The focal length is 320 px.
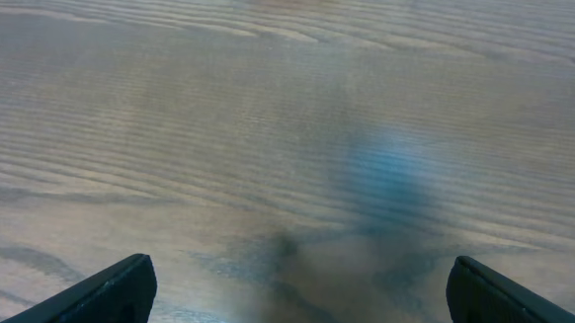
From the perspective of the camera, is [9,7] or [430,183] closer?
[430,183]

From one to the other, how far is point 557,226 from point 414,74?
0.527 feet

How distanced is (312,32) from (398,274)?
0.779ft

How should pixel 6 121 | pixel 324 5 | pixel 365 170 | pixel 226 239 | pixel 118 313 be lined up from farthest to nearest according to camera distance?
pixel 324 5 → pixel 6 121 → pixel 365 170 → pixel 226 239 → pixel 118 313

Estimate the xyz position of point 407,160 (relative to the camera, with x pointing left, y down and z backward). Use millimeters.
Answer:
(-93, -1, -244)

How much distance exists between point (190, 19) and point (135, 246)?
0.779 feet

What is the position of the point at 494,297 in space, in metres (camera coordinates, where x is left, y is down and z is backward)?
(-0.048, 0.032, -0.072)

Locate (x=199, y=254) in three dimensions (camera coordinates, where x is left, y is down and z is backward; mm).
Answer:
(59, 62, -218)

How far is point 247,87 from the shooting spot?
28.8 cm

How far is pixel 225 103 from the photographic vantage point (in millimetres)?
280

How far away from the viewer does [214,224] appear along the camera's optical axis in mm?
227

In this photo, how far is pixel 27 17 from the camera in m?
0.351

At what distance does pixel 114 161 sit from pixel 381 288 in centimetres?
21.9

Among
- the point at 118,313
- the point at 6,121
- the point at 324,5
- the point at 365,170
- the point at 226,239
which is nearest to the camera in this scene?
the point at 118,313

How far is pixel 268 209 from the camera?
230 millimetres

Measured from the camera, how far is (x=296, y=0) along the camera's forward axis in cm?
34.6

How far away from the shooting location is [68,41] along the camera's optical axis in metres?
0.329

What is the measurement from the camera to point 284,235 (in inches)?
8.69

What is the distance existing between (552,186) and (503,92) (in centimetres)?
9.1

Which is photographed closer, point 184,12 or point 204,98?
point 204,98

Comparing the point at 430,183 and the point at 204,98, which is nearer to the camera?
the point at 430,183

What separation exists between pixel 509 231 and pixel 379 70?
0.167 meters

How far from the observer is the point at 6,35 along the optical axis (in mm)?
338
